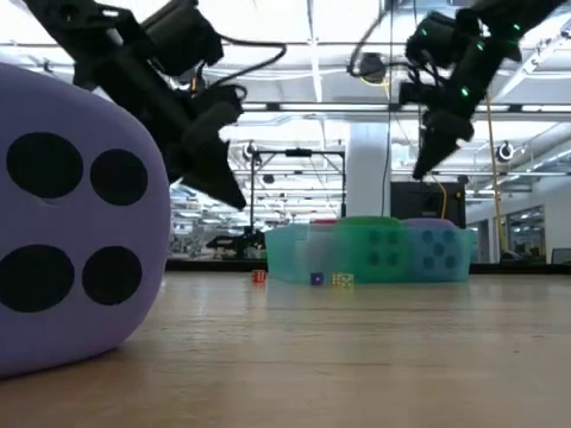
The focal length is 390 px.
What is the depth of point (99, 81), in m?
0.404
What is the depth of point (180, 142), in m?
0.366
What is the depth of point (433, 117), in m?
0.471
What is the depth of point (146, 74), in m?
0.406
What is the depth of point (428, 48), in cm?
54.9
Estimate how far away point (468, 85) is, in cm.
51.7
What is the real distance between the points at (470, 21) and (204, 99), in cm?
36.0
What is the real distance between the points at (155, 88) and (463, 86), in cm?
38.0
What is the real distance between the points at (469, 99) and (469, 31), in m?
0.104
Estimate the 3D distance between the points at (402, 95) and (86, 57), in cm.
38.2
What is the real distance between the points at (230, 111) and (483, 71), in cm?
34.1
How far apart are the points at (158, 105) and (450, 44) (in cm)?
38.9
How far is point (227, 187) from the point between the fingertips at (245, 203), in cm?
3.1
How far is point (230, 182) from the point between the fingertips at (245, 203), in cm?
3.3
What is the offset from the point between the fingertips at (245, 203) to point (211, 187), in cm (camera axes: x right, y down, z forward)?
-3.3, -1.8, -2.8
